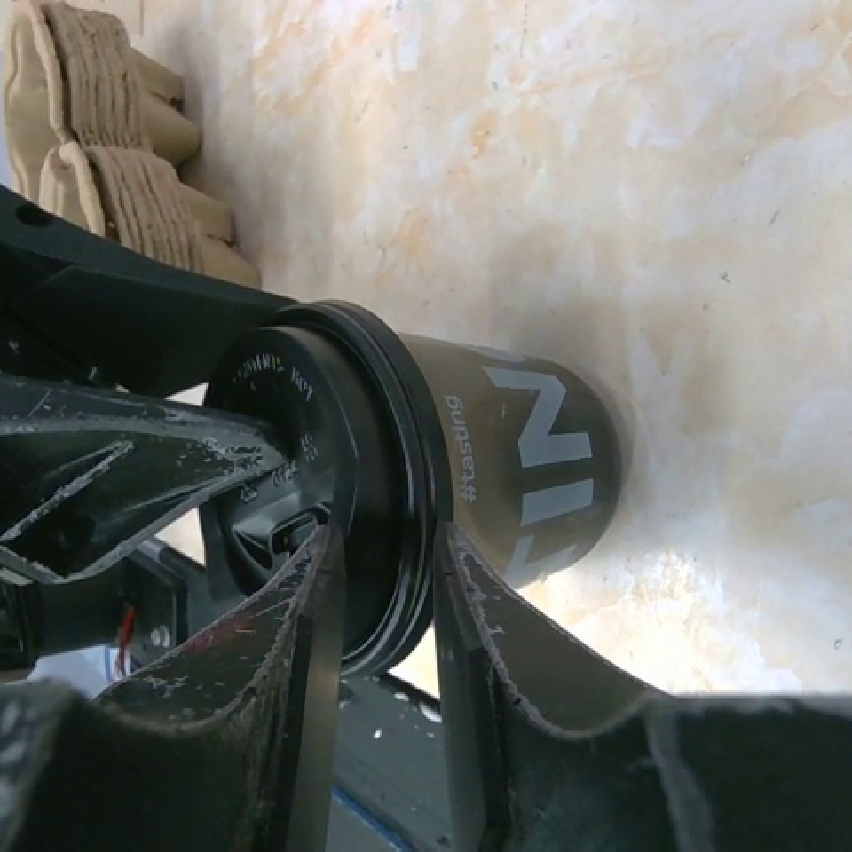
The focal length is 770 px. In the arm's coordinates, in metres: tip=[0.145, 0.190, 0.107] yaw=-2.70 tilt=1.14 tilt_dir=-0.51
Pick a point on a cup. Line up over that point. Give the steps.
Cup: at (535, 453)
Spot straight below the gripper: (426, 532)
Offset right in the image ≈ -0.008 m (measured in the arm's xy plane; from this camera angle, the point appears right of the landing spot)
Offset up in the image ≈ 0.014 m
Image right, in the arm's axes = (cos(yaw), sin(yaw)) = (cos(-2.70), sin(-2.70)) = (-0.904, -0.427)
Image up, in the arm's axes = (-sin(yaw), cos(yaw)) = (0.427, -0.904)
Move = offset right × image right + offset up × image up = -0.008 × (-0.904, -0.427) + 0.014 × (0.427, -0.904) = (0.013, -0.009) m
Goal = tip + move = (0.145, 0.190) + (0.013, -0.009) = (0.158, 0.181) m
Distance to move = √(0.013² + (-0.009)²) = 0.016 m
Lined up before the move (within 0.02 m)? 0.016 < 0.02, so yes
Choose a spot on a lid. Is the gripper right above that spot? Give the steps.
Lid: at (377, 426)
Spot straight below the gripper: (426, 532)
Offset right in the image ≈ -0.013 m
Offset up in the image ≈ 0.021 m
Image right, in the arm's axes = (cos(yaw), sin(yaw)) = (cos(-2.70), sin(-2.70)) = (-0.904, -0.427)
Image up, in the arm's axes = (-sin(yaw), cos(yaw)) = (0.427, -0.904)
Move = offset right × image right + offset up × image up = -0.013 × (-0.904, -0.427) + 0.021 × (0.427, -0.904) = (0.021, -0.013) m
Goal = tip + move = (0.145, 0.190) + (0.021, -0.013) = (0.166, 0.177) m
Distance to move = √(0.021² + (-0.013)²) = 0.025 m
Lined up (within 0.02 m)? 0.025 ≥ 0.02, so no
